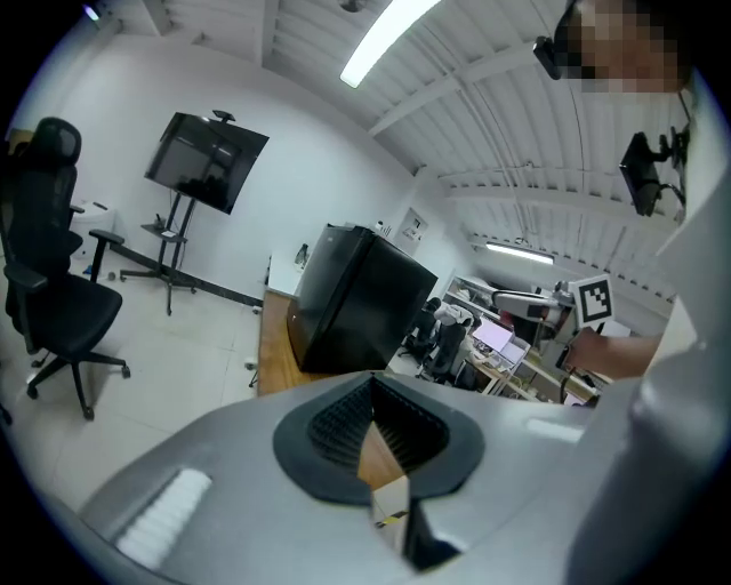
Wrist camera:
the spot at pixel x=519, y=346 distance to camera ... 207cm
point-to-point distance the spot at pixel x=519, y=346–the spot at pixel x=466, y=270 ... 224cm
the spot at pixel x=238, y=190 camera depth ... 105cm
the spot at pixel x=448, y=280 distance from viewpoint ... 357cm
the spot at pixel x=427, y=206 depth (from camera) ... 243cm
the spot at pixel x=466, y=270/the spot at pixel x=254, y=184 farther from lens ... The spot at pixel x=466, y=270
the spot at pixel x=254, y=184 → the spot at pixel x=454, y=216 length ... 333cm
